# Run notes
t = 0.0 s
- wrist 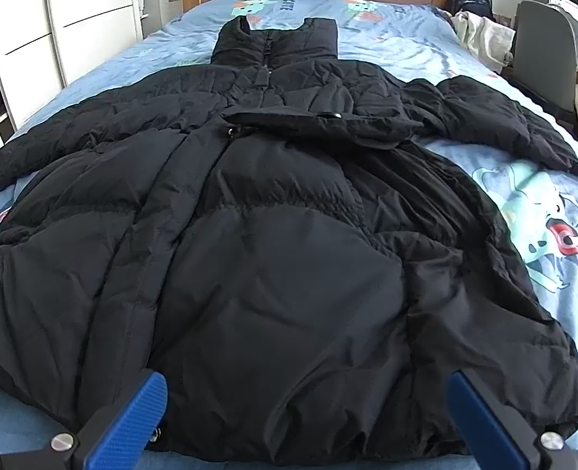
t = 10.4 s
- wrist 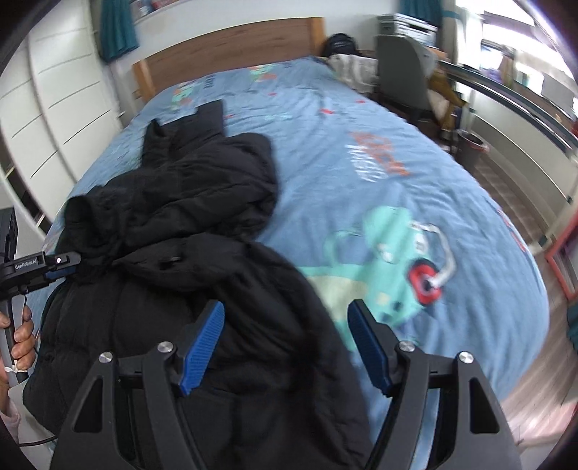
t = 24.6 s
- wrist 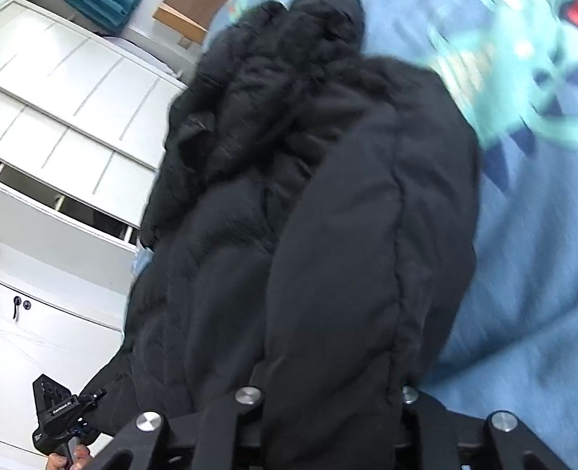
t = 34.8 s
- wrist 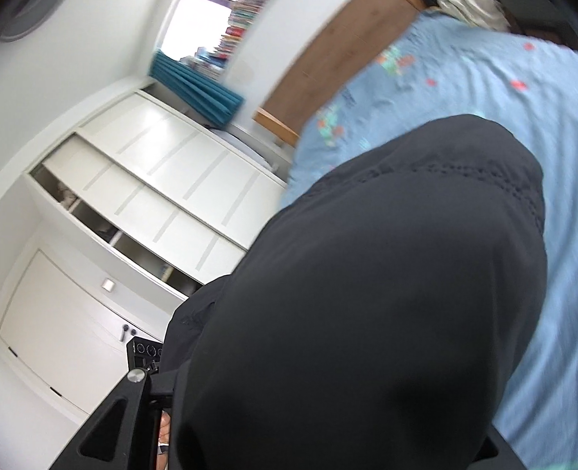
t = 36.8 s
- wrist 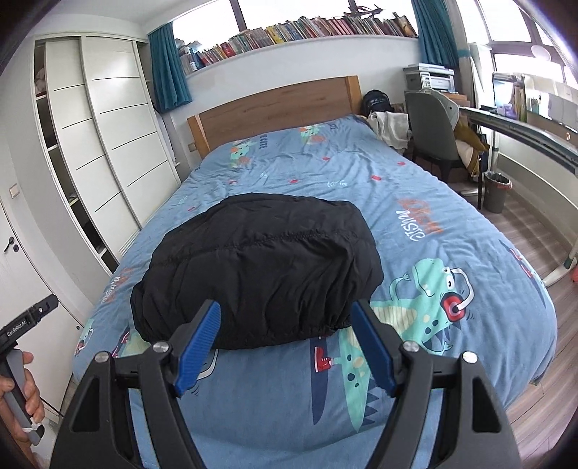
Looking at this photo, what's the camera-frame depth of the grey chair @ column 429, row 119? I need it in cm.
99.6 centimeters
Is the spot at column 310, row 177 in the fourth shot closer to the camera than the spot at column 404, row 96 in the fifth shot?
yes
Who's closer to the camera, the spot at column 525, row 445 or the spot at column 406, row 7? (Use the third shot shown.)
the spot at column 525, row 445
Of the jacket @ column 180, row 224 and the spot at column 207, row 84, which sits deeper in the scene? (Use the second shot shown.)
the spot at column 207, row 84
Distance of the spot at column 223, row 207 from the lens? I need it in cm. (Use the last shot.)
48.7 centimeters
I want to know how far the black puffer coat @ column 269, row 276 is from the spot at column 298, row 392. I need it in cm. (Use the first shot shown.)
6.9 centimeters
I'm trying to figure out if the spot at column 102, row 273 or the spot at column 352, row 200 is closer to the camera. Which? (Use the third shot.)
the spot at column 352, row 200
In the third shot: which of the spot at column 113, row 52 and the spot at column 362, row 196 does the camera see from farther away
the spot at column 113, row 52
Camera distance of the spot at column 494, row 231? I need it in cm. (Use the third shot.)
13.5 centimeters
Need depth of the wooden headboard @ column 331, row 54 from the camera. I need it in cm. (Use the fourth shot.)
119.1 centimeters
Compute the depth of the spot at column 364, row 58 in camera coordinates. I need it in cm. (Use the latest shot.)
131.6 centimeters
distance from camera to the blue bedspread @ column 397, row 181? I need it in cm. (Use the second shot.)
35.7 centimeters
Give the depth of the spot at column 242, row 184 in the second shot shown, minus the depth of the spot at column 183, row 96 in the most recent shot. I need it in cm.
-123.3 centimeters
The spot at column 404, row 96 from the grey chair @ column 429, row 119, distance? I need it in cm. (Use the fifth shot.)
75.8 centimeters
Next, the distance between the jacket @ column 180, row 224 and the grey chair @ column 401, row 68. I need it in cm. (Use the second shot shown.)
132.5 centimeters
